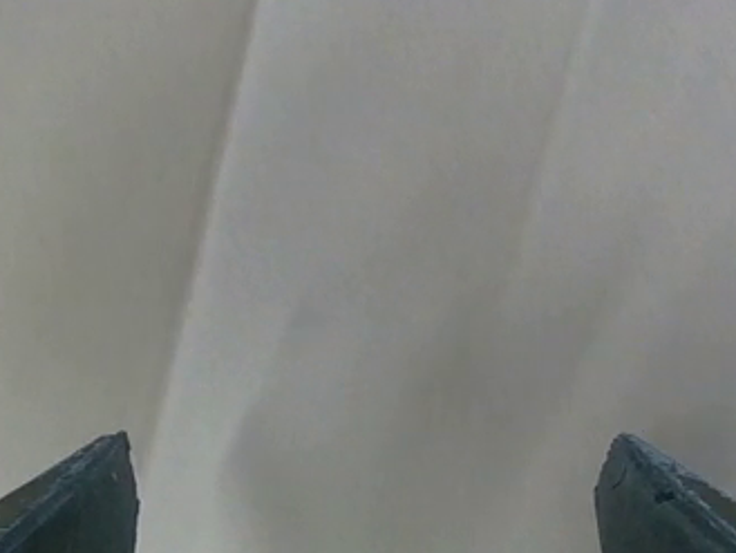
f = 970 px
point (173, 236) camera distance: 20.0 cm
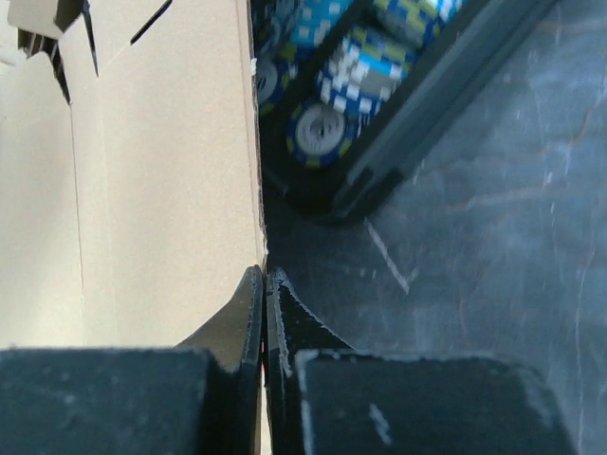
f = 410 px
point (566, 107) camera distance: 20.9 cm
